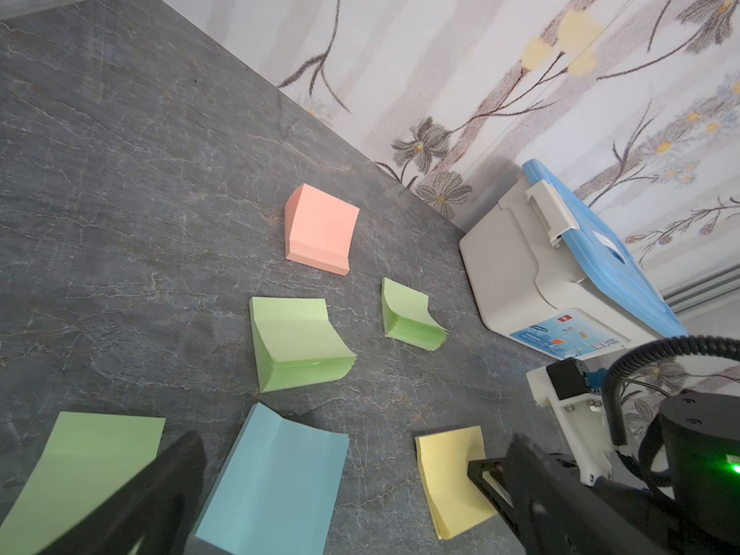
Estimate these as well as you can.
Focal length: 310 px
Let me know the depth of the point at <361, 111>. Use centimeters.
Looks like 53.6cm.
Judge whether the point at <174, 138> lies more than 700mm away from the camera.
no
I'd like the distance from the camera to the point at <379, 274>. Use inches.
Its depth is about 16.1in.
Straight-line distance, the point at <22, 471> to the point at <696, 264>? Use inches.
Looks like 44.2in.
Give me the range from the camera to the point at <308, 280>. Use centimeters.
It's 32.7cm away.
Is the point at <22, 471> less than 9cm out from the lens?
no
